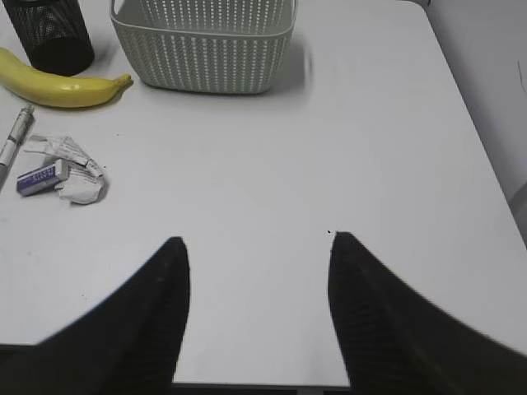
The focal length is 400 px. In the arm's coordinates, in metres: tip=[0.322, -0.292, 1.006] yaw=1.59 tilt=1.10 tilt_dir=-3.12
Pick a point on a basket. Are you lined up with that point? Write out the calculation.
Basket: at (205, 49)
Where the gripper would land if lowered vertically: below the image
Offset right in the image: about -0.053 m
Offset up in the image: about 0.325 m
Image right, in the arm's axes = (cos(yaw), sin(yaw)) = (cos(1.59), sin(1.59)) = (-0.019, 1.000)
Image up, in the arm's axes = (-sin(yaw), cos(yaw)) = (-1.000, -0.019)
Move = offset right * image right + offset up * image up = -0.053 * (-0.019, 1.000) + 0.325 * (-1.000, -0.019) = (-0.324, -0.059) m
New position = tip + move = (0.322, -0.292) + (-0.324, -0.059) = (-0.002, -0.351) m
Length of the move = sqrt((-0.324)^2 + (-0.059)^2) = 0.329 m
Lined up (within 0.02 m)? 0.329 >= 0.02, so no
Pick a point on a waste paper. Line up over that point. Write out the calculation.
Waste paper: at (81, 189)
Where the gripper would land if lowered vertically: below the image
Offset right in the image: about -0.170 m
Offset up in the image: about 0.190 m
Image right, in the arm's axes = (cos(yaw), sin(yaw)) = (cos(1.59), sin(1.59)) = (-0.019, 1.000)
Image up, in the arm's axes = (-sin(yaw), cos(yaw)) = (-1.000, -0.019)
Move = offset right * image right + offset up * image up = -0.170 * (-0.019, 1.000) + 0.190 * (-1.000, -0.019) = (-0.187, -0.174) m
New position = tip + move = (0.322, -0.292) + (-0.187, -0.174) = (0.135, -0.466) m
Length of the move = sqrt((-0.187)^2 + (-0.174)^2) = 0.255 m
Lined up already (within 0.02 m)? 0.255 >= 0.02, so no
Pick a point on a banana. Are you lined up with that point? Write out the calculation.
Banana: at (58, 86)
Where the gripper would land if lowered vertically: below the image
Offset right in the image: about -0.216 m
Offset up in the image: about 0.311 m
Image right, in the arm's axes = (cos(yaw), sin(yaw)) = (cos(1.59), sin(1.59)) = (-0.019, 1.000)
Image up, in the arm's axes = (-sin(yaw), cos(yaw)) = (-1.000, -0.019)
Move = offset right * image right + offset up * image up = -0.216 * (-0.019, 1.000) + 0.311 * (-1.000, -0.019) = (-0.307, -0.222) m
New position = tip + move = (0.322, -0.292) + (-0.307, -0.222) = (0.015, -0.514) m
Length of the move = sqrt((-0.307)^2 + (-0.222)^2) = 0.379 m
Lined up (within 0.02 m)? 0.379 >= 0.02, so no
